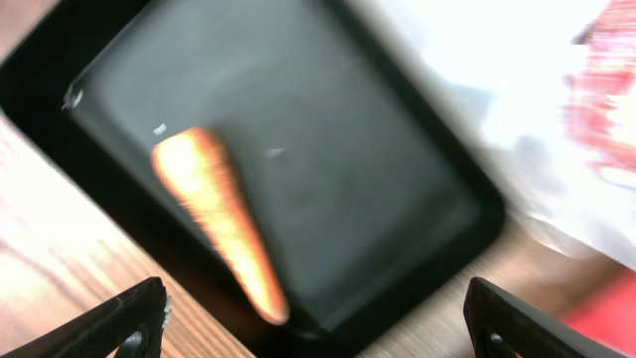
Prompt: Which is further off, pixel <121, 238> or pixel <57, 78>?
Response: Pixel <121, 238>

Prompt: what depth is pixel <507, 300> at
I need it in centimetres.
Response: Approximately 7.7 cm

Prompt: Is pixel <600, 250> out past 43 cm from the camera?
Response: No

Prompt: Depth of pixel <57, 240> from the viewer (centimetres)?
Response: Approximately 23.5 cm

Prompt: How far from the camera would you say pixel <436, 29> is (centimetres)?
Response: Approximately 21.3 cm

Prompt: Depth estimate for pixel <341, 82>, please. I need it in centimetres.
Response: Approximately 21.8 cm

